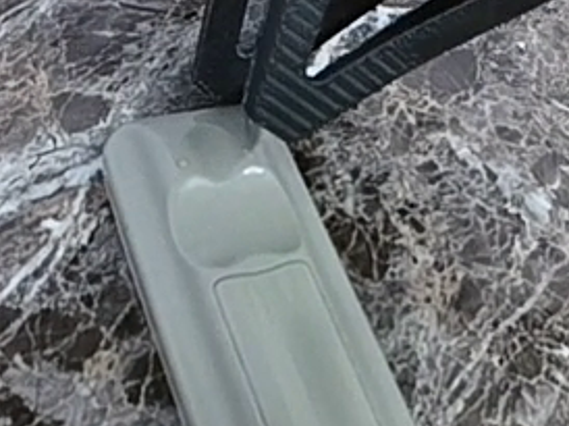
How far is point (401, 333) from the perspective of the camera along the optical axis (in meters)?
0.19

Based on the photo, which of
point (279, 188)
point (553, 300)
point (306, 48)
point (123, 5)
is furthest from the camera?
point (123, 5)

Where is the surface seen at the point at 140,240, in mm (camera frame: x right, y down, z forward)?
(-34, 6, 164)

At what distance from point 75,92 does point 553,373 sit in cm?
16.2

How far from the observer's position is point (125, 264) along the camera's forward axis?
17.9 centimetres

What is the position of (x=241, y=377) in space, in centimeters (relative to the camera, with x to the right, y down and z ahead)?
(-0.9, 3.4, 14.7)

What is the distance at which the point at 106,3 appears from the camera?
22.9cm

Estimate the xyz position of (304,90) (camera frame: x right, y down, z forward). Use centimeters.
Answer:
(0.4, -2.7, 15.7)

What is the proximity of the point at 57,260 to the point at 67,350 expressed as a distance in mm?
25

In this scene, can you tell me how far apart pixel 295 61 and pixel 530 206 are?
10.8 centimetres

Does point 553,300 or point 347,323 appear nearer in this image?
point 347,323

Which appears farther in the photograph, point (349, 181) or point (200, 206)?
point (349, 181)

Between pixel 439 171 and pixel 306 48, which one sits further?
pixel 439 171

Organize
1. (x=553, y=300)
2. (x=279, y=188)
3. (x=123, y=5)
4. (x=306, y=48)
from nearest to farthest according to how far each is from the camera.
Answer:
(x=306, y=48)
(x=279, y=188)
(x=553, y=300)
(x=123, y=5)

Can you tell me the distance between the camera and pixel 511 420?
18.0 centimetres

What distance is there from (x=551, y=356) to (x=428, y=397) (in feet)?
0.14

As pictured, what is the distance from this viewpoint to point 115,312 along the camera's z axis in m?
0.17

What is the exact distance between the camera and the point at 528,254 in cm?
21.1

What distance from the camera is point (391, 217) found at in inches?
8.11

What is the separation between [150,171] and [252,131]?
29 mm

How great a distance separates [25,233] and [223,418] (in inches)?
2.94

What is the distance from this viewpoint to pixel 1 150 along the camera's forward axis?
189 millimetres

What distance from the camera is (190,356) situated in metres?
0.15
